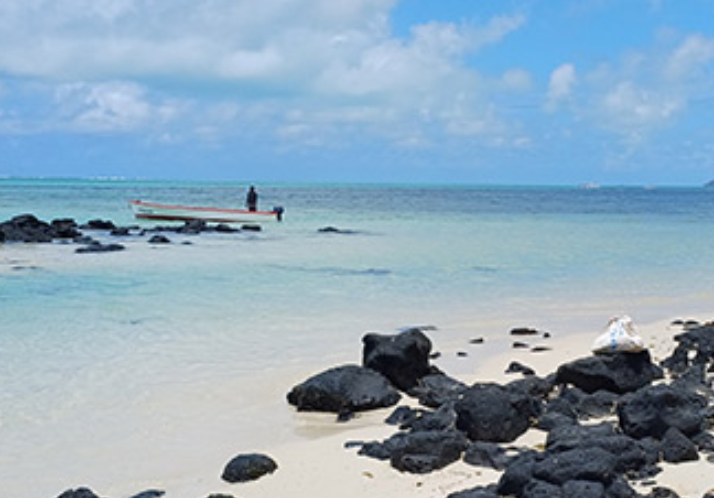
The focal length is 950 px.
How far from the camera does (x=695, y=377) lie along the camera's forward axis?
32.9 ft

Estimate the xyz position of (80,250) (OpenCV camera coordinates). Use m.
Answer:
(-9.39, 0.06, 33.57)

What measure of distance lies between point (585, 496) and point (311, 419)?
426cm

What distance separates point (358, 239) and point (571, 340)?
2622cm

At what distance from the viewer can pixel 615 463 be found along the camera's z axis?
20.5 feet

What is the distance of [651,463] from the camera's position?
21.9 feet

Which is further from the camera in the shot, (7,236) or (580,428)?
(7,236)

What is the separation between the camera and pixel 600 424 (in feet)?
25.9

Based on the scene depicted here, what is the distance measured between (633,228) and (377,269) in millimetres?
27538

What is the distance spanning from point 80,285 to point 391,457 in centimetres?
1655

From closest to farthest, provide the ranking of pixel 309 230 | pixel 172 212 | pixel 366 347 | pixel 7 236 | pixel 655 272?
1. pixel 366 347
2. pixel 655 272
3. pixel 7 236
4. pixel 309 230
5. pixel 172 212

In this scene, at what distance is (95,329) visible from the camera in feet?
51.4

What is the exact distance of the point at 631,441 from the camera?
6.77m

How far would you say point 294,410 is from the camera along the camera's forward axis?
9.80 m

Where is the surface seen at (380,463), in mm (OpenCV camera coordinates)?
(192, 1704, 7496)

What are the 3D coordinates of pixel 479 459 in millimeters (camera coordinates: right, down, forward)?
(948, 1623, 7221)

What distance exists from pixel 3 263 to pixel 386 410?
2240cm

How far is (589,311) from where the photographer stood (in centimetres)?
1763

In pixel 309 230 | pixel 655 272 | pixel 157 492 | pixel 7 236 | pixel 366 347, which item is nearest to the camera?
pixel 157 492

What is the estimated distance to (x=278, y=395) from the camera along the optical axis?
10.5 meters

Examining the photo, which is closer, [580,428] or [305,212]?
[580,428]

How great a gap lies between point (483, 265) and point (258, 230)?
67.5ft

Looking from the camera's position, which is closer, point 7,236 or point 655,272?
point 655,272
